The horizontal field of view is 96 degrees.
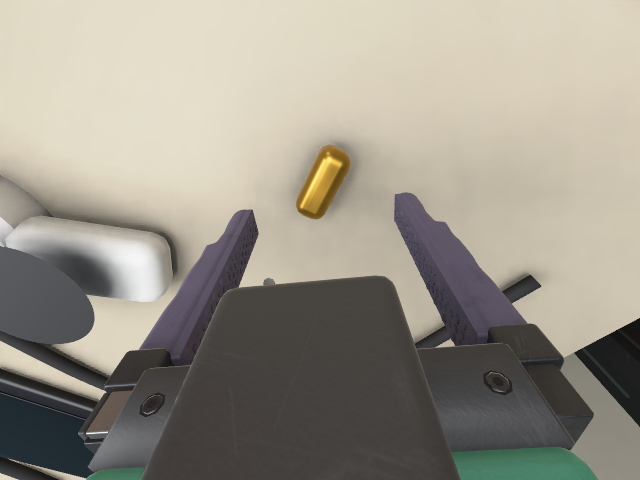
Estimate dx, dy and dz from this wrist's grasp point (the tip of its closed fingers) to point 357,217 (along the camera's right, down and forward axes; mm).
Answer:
(26, -2, 48)

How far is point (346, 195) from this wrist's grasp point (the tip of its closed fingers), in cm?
4.6

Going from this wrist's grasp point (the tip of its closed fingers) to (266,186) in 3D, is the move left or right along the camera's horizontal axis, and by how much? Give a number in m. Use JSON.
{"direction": "left", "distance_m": 0.040}

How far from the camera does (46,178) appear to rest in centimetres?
20.1

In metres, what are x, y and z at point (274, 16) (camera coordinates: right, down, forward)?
(-0.024, -0.120, 0.154)

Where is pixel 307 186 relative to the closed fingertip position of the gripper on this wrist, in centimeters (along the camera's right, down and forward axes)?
(-1.0, -1.9, 1.6)

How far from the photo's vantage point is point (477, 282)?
3.58 inches

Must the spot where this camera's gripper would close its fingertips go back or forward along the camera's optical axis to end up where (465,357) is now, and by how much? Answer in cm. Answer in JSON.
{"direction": "back", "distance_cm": 10.9}

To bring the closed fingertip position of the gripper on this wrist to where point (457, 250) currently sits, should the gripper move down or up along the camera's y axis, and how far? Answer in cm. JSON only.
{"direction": "down", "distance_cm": 1.9}

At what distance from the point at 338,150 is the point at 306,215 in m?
0.047

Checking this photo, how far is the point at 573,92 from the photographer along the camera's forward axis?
0.173m

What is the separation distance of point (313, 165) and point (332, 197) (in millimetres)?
24

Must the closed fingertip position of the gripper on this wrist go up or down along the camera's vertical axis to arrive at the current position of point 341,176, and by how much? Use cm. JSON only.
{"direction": "up", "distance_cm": 2.5}

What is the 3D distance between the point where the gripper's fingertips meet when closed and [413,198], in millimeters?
50

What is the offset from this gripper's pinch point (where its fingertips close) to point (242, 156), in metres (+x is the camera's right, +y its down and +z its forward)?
(-0.054, -0.041, 0.025)

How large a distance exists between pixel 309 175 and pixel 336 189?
19 millimetres

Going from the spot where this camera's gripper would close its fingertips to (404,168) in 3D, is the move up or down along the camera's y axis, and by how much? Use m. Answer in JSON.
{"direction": "up", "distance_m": 0.034}

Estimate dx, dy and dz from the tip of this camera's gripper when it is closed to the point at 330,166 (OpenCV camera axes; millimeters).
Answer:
(4, -30, 6)

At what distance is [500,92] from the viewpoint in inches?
6.81

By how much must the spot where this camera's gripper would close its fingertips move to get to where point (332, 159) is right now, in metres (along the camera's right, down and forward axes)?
(0.005, -0.033, 0.004)
